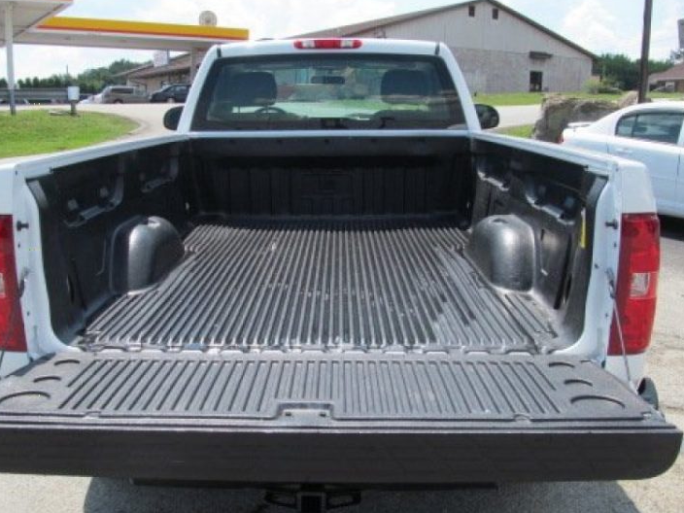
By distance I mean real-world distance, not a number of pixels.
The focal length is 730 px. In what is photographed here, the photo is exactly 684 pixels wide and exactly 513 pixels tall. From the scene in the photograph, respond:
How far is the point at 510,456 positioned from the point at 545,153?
162cm

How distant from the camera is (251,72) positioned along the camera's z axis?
198 inches

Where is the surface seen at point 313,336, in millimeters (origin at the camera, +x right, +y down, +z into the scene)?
(-118, 328, 2999)

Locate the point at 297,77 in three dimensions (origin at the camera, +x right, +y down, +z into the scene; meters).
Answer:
(-0.31, -1.24, 5.06)

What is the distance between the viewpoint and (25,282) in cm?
261

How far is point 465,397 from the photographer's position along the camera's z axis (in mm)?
2317

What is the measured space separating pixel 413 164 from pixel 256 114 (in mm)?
1131

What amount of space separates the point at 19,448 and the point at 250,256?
2205 millimetres

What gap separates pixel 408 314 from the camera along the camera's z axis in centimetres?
326

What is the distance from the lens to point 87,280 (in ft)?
10.3

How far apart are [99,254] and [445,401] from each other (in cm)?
183

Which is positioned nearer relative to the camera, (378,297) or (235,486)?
(235,486)

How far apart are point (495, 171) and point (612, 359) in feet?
6.06

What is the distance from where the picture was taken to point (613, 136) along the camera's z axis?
1019cm

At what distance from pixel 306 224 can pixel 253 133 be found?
0.71 metres

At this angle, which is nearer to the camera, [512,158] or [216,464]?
[216,464]

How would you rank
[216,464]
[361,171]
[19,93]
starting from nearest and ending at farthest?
[216,464] → [361,171] → [19,93]

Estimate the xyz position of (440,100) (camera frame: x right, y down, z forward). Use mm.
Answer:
(670, -1063, 5052)

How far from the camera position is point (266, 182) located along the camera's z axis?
5.01 metres

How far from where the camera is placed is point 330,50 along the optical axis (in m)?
4.93

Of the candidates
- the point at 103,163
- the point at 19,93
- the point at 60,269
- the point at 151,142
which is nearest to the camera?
the point at 60,269

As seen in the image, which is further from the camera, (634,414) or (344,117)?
(344,117)

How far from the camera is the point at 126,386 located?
2.35 metres
